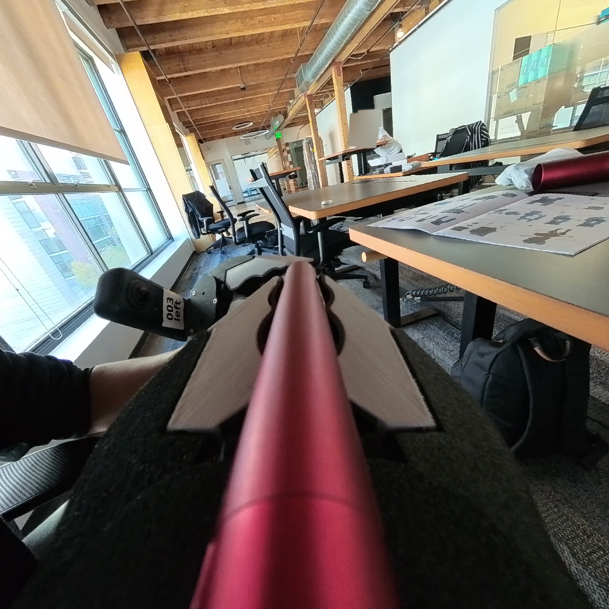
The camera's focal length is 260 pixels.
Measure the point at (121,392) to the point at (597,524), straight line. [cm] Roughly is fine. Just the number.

110

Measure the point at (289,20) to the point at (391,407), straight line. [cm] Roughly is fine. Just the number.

651

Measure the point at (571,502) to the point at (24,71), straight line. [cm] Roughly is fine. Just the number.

334

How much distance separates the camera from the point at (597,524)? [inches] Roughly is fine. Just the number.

25

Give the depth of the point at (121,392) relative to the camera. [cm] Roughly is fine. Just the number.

34

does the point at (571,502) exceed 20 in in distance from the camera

Yes.

